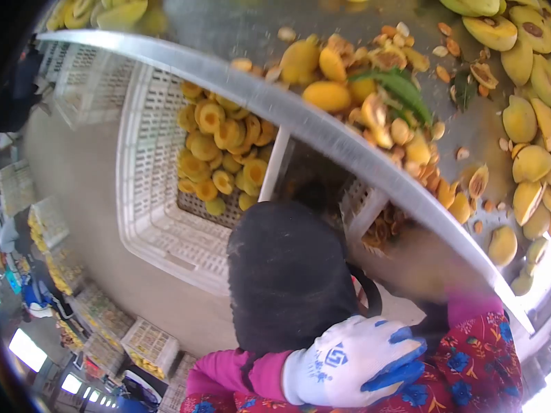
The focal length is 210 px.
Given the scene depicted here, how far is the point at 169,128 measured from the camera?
50.0 centimetres

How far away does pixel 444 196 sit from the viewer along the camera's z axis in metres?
0.145

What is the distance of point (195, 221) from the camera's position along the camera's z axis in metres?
0.654

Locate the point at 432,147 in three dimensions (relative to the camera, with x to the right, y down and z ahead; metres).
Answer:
(0.142, -0.056, 0.150)

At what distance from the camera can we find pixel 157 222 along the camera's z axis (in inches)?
22.98

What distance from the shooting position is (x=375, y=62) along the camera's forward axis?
13.2cm

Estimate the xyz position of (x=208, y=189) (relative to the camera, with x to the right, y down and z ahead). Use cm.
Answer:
(-20.6, -5.2, 62.4)

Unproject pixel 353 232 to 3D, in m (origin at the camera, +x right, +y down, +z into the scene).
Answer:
(0.132, 0.044, 0.340)

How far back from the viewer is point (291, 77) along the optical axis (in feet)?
0.499

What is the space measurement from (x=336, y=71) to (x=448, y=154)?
0.447 feet

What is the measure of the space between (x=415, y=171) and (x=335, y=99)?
84mm

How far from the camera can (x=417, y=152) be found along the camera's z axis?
5.36 inches

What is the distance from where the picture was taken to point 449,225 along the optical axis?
12.6cm

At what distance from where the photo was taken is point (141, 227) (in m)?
0.505
